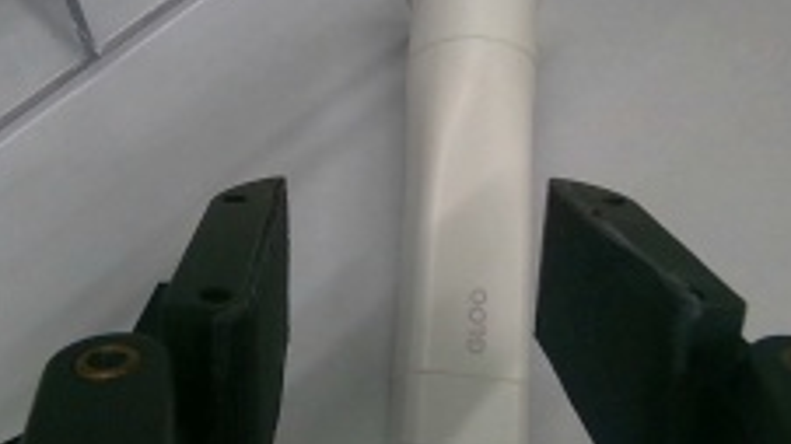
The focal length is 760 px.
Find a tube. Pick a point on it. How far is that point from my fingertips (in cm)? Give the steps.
Where the fingertips would meet: pixel (431, 248), depth ≈ 11.2 cm
Tube: pixel (460, 389), depth ≈ 12.6 cm
Ahead = object depth - fingertip depth = 12.6 - 11.2 = 1.4 cm
Right of the fingertips ≈ 0.6 cm
Down from the fingertips ≈ 2.4 cm
Straight-line distance = sqrt(ahead^2 + right^2 + down^2) = sqrt(1.4^2 + 0.6^2 + 2.4^2) = 2.8 cm
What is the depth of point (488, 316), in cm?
13.0
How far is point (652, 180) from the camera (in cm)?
15.7
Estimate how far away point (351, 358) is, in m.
0.14
